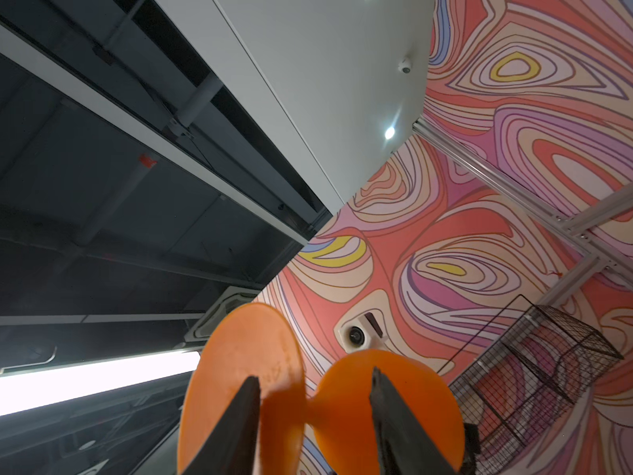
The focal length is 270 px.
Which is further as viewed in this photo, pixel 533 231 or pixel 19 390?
pixel 533 231

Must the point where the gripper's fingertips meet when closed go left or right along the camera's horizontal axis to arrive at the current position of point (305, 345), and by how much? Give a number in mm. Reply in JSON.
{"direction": "left", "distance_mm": 35}

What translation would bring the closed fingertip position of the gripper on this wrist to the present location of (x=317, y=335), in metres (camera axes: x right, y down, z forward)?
(0.004, 0.238, 0.743)

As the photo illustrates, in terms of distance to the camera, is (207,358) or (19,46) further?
(19,46)

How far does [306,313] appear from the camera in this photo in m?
0.865

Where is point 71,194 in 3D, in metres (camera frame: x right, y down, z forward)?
(-1.969, -0.325, 2.086)

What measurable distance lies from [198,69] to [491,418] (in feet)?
7.565

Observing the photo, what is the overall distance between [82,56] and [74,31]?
0.372 feet

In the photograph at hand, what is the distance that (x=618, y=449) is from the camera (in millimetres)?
577

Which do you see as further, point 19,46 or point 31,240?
point 31,240

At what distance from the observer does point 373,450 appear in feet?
0.424

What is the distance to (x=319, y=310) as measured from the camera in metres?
0.854

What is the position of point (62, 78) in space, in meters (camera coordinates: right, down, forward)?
(-1.046, -0.616, 1.065)

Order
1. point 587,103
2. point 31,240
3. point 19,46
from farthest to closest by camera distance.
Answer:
point 31,240
point 19,46
point 587,103

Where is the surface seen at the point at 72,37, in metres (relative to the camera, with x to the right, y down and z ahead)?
(-1.323, -1.017, 1.405)

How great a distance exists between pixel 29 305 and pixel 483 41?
9.787 ft

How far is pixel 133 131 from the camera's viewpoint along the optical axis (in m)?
1.355

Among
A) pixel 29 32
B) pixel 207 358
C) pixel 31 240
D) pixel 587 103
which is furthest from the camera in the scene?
pixel 31 240

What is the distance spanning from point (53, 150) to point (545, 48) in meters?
2.663

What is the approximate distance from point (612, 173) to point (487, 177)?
259 millimetres

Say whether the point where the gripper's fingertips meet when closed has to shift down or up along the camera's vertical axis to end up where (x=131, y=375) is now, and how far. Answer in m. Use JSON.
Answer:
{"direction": "down", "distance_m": 0.266}

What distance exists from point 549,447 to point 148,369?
0.975 m

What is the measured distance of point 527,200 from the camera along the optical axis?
72.4 cm

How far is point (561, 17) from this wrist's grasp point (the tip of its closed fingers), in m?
0.620

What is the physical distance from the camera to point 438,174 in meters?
0.836

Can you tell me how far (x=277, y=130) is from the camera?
2065 mm

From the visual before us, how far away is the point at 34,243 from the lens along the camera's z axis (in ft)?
5.708
